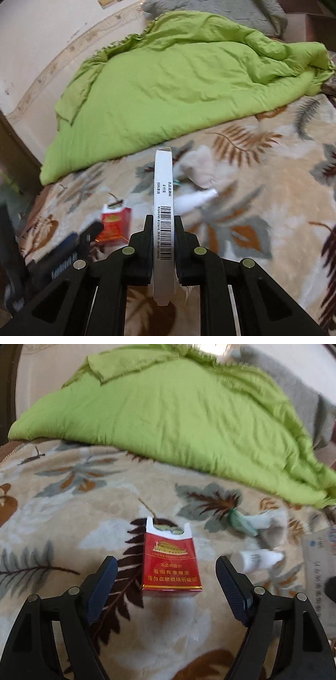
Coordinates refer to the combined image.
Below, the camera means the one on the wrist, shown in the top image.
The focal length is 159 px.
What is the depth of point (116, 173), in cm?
41.1
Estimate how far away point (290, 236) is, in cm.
13.2
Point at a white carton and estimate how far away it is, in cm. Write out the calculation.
Pixel: (163, 207)
Endpoints: (153, 226), (174, 227)
Size in pixels = √((174 - 153)² + (227 - 226)²) = 21 px
Physical size ≈ 1.3 cm
Depth = focal length · physical size / size in pixels = 159 · 1.3 / 21 = 9.8 cm
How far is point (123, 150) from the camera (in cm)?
44.9
